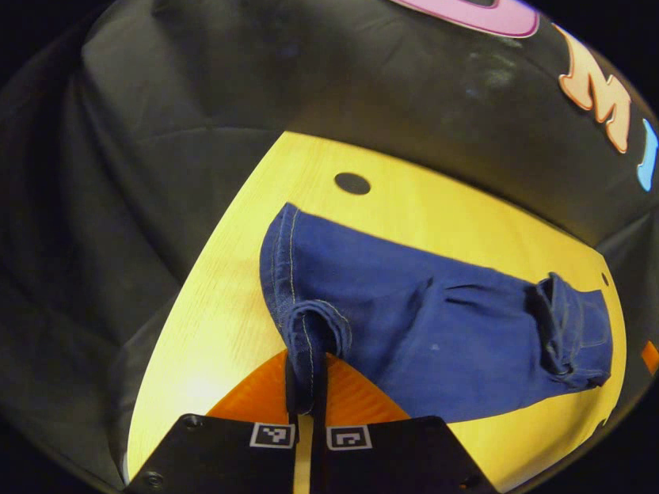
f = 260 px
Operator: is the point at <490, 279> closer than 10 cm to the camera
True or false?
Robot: false
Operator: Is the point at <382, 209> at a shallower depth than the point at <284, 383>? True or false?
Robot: false
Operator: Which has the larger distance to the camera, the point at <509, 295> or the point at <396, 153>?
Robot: point at <396, 153>
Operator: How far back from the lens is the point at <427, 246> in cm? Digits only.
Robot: 30.1
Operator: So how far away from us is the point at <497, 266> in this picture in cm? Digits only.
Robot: 30.8
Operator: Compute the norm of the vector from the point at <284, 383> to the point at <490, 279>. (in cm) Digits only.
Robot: 26.7
